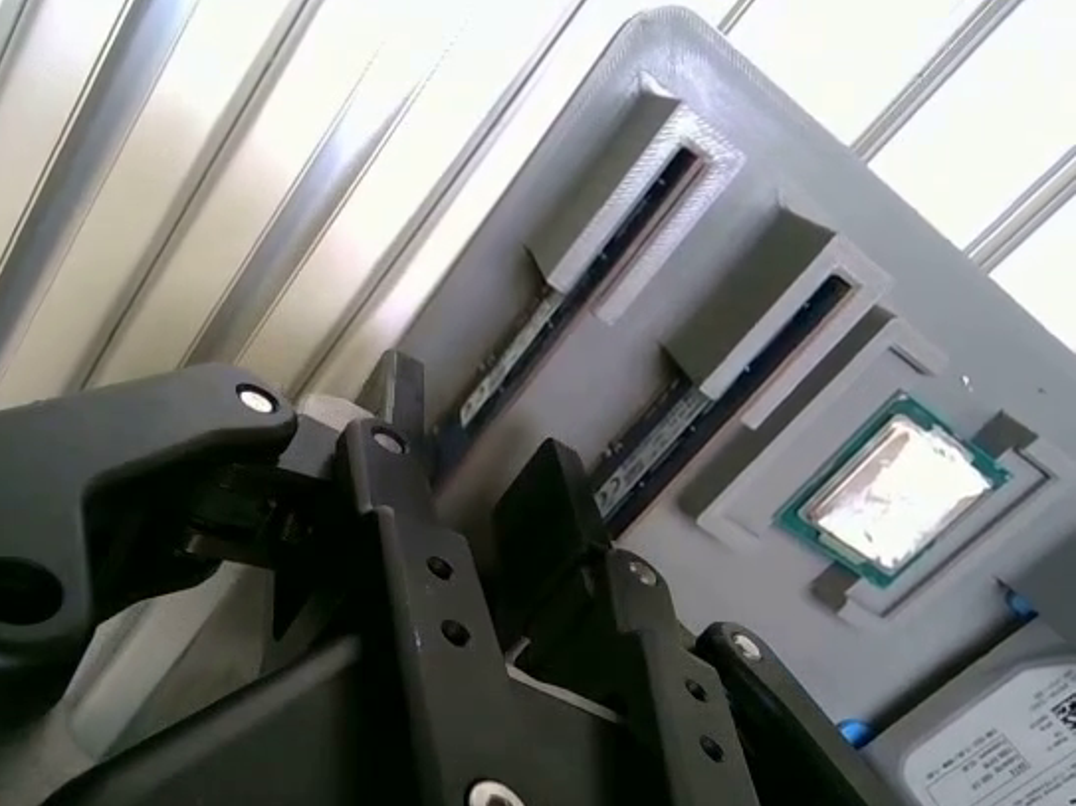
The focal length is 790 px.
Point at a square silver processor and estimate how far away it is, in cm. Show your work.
Pixel: (910, 482)
Endpoints: (844, 549), (954, 440)
Size in pixels = sqrt((954 - 844)^2 + (549 - 440)^2) = 155 px
Actual size ≈ 3.2 cm
Depth = focal length * actual size / size in pixels = 790 * 3.2 / 155 = 16.3 cm
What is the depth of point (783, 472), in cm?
16.9
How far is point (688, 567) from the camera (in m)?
0.191
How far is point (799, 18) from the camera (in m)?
0.141
